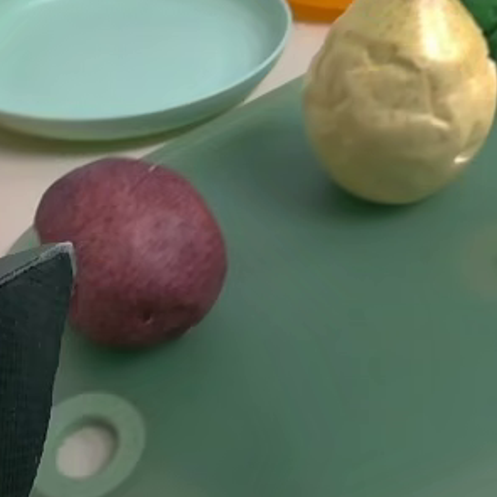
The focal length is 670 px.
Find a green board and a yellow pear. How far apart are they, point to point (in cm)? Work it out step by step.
Green board: at (358, 442), depth: about 18.7 cm
Yellow pear: at (403, 80), depth: about 22.1 cm
Offset in the image plane: about 11.1 cm
Depth offset = 22.1 - 18.7 = 3.4 cm
Distance = sqrt(offset in the image plane^2 + depth offset^2) = sqrt(11.1^2 + 3.4^2) = 11.6 cm
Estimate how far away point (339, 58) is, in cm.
23.2
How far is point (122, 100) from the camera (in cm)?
32.9
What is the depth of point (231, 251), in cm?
24.8
